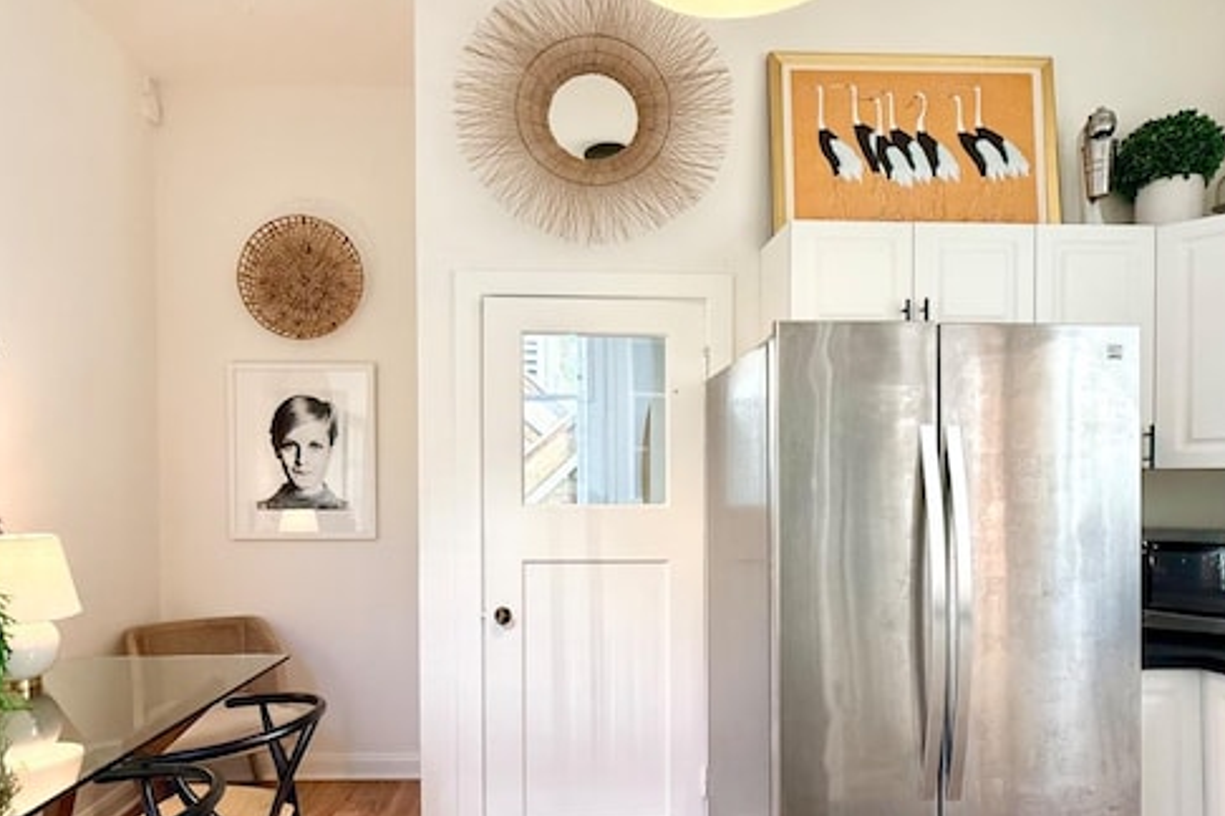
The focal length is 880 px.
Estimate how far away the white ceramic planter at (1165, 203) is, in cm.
273.8
